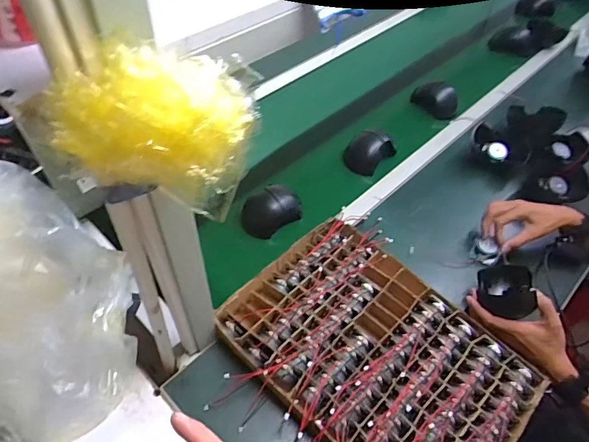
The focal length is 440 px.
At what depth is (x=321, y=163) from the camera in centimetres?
135.9

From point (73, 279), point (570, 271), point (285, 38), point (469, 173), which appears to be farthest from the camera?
point (469, 173)

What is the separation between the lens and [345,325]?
2.379ft

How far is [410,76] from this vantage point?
1229 millimetres

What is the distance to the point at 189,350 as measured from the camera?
2.361 ft

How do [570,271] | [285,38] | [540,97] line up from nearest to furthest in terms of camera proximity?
[285,38] → [570,271] → [540,97]

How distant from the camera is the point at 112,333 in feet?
2.23

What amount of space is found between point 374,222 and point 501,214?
24.5 centimetres

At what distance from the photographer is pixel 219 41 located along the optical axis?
1.370ft

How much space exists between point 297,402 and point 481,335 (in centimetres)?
33.2

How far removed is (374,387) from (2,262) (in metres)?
0.61

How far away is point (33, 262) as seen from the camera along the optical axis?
707 millimetres

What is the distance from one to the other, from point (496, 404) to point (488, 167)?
0.58 metres

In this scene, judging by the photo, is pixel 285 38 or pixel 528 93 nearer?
pixel 285 38

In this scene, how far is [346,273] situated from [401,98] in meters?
0.64

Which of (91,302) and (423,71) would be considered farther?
(423,71)

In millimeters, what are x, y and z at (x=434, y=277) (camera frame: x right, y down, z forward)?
(282, 114, 879)

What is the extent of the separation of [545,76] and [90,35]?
141.1 centimetres

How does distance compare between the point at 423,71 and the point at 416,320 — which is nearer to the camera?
the point at 416,320

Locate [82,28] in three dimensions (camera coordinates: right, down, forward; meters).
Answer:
(-0.138, -0.125, 0.284)

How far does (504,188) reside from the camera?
1019mm

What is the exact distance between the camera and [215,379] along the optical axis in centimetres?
69.1

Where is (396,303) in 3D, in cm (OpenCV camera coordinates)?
(17.8, 14.4, 76.1)
